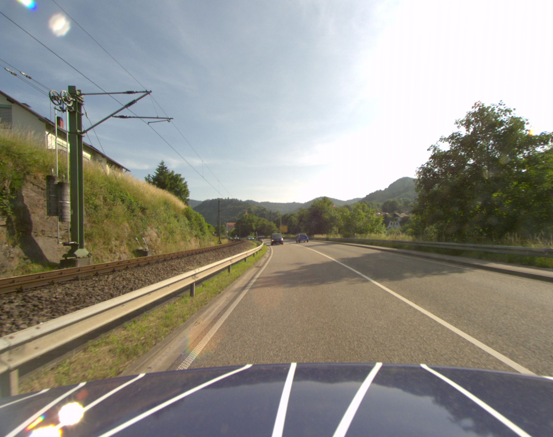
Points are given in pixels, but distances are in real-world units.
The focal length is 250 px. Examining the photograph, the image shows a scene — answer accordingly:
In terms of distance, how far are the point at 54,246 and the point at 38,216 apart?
1.37m

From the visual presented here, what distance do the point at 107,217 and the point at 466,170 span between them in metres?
20.2

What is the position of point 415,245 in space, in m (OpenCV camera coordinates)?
(9.32, 1.83, 16.01)

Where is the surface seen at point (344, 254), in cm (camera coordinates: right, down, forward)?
(490, 256, 1742)

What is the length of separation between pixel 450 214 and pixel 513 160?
19.3 ft

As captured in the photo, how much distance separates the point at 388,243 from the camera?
20.1 metres

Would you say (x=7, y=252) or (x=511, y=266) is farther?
(x=7, y=252)

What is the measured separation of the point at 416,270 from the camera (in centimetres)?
929

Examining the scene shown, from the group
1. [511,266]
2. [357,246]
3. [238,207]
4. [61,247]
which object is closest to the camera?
[511,266]

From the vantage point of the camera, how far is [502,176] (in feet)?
45.5

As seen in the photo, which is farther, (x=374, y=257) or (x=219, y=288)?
(x=374, y=257)

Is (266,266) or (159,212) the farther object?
(159,212)

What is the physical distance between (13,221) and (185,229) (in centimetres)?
1713

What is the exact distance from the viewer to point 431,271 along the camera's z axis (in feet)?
28.1

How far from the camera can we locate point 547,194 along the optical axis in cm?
1237

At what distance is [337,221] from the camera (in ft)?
190

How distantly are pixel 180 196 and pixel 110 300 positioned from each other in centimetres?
4821

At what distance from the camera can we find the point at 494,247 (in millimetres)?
9682

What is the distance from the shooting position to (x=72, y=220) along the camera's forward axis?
11.3 metres

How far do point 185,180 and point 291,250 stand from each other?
35249 mm

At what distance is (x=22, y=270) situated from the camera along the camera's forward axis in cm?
1013

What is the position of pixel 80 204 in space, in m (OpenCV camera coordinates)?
(-8.37, -0.57, 11.63)

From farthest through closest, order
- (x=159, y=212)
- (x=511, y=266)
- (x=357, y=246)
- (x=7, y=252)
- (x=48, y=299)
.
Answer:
(x=357, y=246)
(x=159, y=212)
(x=7, y=252)
(x=511, y=266)
(x=48, y=299)
